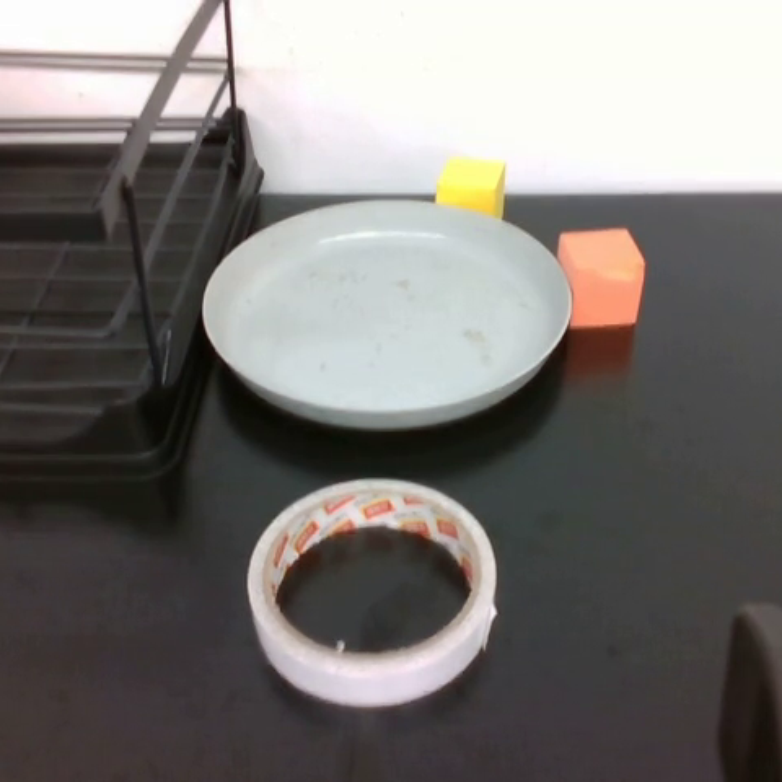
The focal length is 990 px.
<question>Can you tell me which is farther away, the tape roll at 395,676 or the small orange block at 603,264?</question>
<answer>The small orange block is further.</answer>
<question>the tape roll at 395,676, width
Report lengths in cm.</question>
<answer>Roughly 9.0 cm.</answer>
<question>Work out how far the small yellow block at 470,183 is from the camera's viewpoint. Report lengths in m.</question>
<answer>Roughly 0.576 m from the viewpoint.</answer>
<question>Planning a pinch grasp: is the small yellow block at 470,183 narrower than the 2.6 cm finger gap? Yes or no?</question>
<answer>No.</answer>
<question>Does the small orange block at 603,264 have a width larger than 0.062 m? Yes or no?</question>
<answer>No.</answer>
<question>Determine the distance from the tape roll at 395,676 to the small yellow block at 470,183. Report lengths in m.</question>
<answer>Around 0.326 m.</answer>
